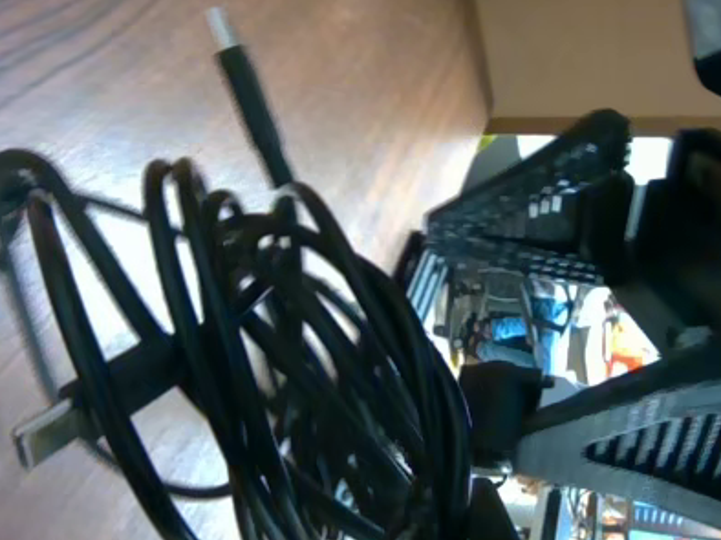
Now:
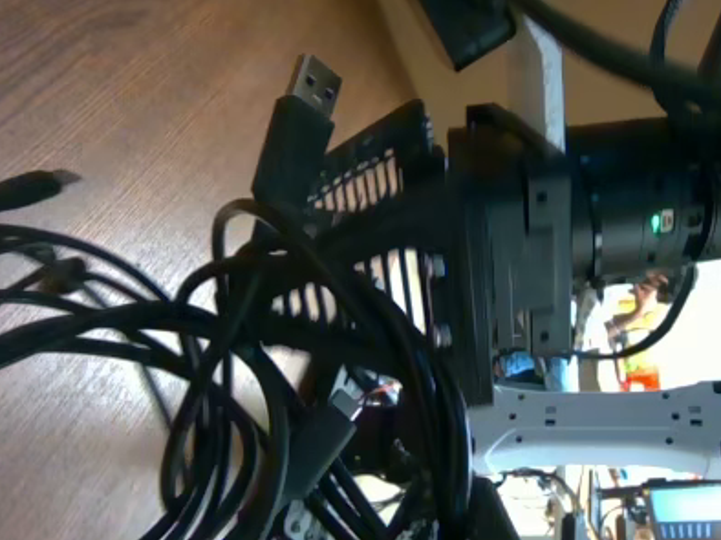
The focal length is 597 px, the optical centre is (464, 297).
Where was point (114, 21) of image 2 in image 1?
out of view
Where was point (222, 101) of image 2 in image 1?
[320, 33]
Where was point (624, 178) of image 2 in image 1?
moved
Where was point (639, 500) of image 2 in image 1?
hidden
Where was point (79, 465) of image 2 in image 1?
[158, 421]
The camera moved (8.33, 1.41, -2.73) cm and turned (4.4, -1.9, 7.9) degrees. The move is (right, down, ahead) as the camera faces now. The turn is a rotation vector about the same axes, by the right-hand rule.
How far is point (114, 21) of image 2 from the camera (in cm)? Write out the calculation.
Match in image 1: out of view, so can't triangulate
Depth ≈ 40.0 cm
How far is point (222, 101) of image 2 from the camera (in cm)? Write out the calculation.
Match in image 1: (320, 33)
Lens distortion: small
With the camera's turn undone = (320, 33) rotated by (-4.4, 1.9, -7.9) degrees = (314, 108)
Shift in x = 314 − 222 = 92 px
Pixels from centre = 314 − 464 = -150 px
Depth = (focal length × move right − pixels from centre × move ahead) / shift = (597 × 8.33 − (-150) × (-2.73)) / 92 = (4973.01 − 409.5) / 92 = 4563.51 / 92 = 49.6 cm
